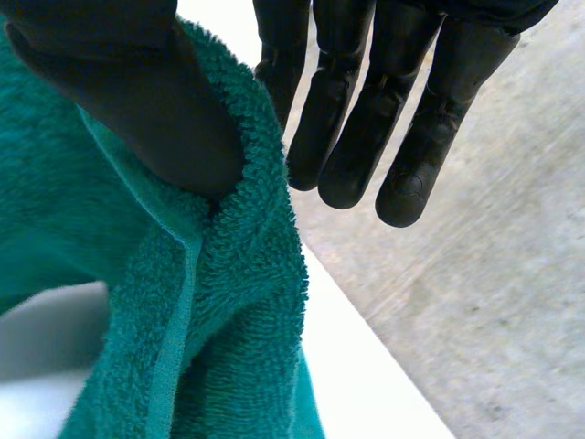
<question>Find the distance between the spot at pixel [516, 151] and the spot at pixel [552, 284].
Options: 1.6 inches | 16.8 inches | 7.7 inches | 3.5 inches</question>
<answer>7.7 inches</answer>
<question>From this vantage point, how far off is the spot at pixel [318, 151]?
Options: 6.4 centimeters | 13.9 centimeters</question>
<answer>13.9 centimeters</answer>
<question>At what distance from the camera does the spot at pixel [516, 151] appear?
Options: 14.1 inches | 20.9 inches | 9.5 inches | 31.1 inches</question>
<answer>20.9 inches</answer>
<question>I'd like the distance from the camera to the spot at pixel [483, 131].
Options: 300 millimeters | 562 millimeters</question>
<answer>562 millimeters</answer>
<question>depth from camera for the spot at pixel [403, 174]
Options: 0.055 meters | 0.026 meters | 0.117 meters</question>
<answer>0.117 meters</answer>
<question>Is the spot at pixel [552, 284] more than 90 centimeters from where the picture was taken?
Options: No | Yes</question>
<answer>No</answer>
